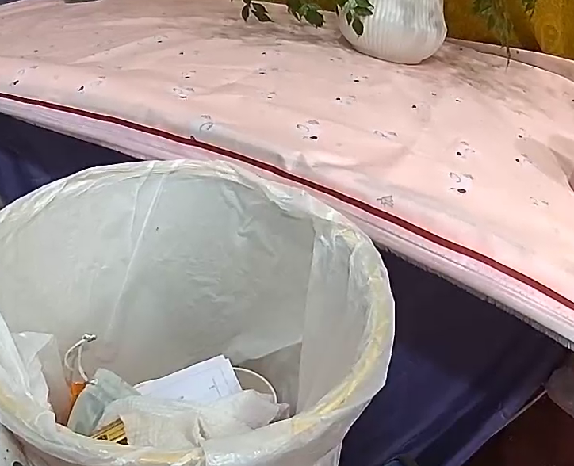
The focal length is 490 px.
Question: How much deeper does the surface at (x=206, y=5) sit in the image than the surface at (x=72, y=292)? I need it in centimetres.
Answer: 58

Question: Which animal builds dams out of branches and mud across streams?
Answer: The beaver

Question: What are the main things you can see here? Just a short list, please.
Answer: Lined trash bin with rubbish, pink tablecloth, white vase, green leaves

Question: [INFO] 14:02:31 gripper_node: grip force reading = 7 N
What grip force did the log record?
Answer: 7 N

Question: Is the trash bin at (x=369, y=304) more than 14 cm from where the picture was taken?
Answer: Yes

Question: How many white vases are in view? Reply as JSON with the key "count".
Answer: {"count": 1}

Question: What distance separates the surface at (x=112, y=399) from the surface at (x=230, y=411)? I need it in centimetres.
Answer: 9

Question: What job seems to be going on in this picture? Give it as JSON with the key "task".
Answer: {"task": "throwing away trash"}

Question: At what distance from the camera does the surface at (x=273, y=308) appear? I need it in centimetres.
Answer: 39

